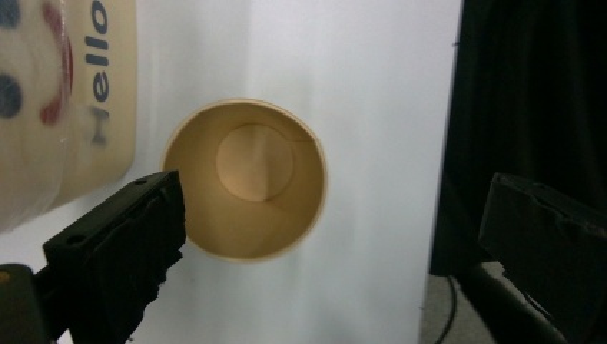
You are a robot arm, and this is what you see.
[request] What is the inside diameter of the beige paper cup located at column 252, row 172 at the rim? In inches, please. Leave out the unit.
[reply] 2.7
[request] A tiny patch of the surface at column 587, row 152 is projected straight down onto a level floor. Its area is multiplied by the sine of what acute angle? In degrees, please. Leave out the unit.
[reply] 54
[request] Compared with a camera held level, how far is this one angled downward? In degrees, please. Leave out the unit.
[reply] 80
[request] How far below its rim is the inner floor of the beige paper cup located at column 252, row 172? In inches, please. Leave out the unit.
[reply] 3.1
